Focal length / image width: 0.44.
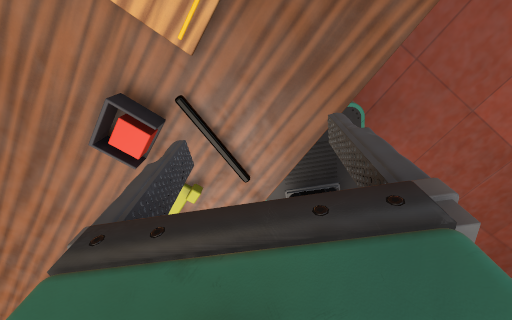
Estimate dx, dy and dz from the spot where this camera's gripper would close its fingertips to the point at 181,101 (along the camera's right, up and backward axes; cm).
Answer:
(-11.1, 7.2, -16.1)

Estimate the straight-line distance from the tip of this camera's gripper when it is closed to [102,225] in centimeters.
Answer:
12.3

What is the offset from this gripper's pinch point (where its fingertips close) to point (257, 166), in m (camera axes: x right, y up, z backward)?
(0.002, -0.026, -0.224)

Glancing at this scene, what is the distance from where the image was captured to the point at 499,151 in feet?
4.09

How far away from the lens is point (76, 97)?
0.36 m

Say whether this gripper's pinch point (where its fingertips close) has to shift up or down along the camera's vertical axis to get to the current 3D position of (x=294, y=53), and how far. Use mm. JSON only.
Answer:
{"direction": "up", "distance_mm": 134}

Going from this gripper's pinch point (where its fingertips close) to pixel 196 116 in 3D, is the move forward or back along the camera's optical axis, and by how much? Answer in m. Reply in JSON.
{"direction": "forward", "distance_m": 0.172}

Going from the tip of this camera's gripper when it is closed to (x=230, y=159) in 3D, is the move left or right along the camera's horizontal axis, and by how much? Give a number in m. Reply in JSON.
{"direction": "left", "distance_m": 0.043}

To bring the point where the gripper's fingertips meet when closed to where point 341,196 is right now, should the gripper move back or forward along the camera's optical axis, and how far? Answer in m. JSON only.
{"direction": "back", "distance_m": 0.114}

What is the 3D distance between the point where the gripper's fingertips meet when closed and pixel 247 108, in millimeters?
189

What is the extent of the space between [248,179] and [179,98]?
0.561 ft

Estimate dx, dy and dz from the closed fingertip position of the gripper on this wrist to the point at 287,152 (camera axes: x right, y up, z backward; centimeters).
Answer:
(5.2, -0.2, -21.0)

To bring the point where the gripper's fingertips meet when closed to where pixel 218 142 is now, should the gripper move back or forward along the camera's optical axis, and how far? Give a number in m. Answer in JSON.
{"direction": "forward", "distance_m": 0.191}

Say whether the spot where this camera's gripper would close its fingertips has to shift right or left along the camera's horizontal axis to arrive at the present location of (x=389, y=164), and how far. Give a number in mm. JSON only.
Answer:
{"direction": "right", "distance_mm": 56}

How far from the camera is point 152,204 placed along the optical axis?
12.6cm

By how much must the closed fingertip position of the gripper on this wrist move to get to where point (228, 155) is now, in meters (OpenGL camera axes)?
(-0.046, -0.007, -0.200)

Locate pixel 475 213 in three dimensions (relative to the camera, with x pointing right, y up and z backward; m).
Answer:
(1.353, -0.330, -1.440)

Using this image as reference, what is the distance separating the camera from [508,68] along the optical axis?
1.06 m
